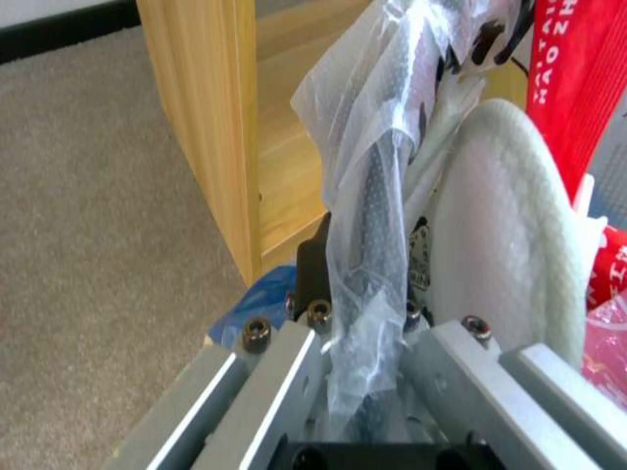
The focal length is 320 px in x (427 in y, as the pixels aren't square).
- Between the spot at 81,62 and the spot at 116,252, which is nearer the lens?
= spot at 116,252
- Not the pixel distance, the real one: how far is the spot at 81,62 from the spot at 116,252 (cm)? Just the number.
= 42.0
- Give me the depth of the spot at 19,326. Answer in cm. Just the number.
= 44.7
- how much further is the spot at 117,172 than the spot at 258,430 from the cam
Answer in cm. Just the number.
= 51.8
